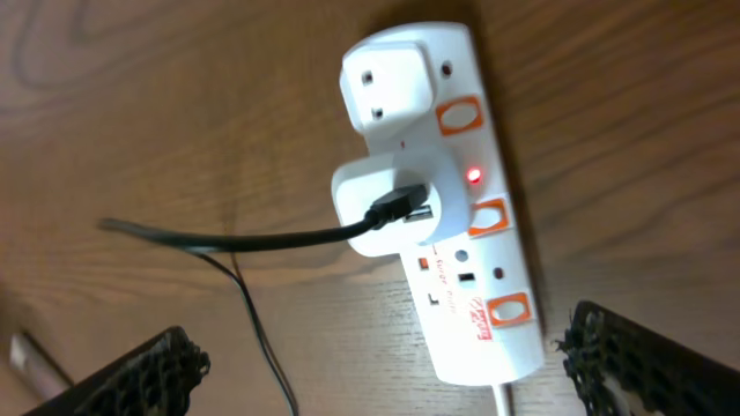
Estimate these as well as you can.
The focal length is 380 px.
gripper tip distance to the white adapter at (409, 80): 132 millimeters
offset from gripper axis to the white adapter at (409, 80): 20 millimeters right, then 51 millimeters up
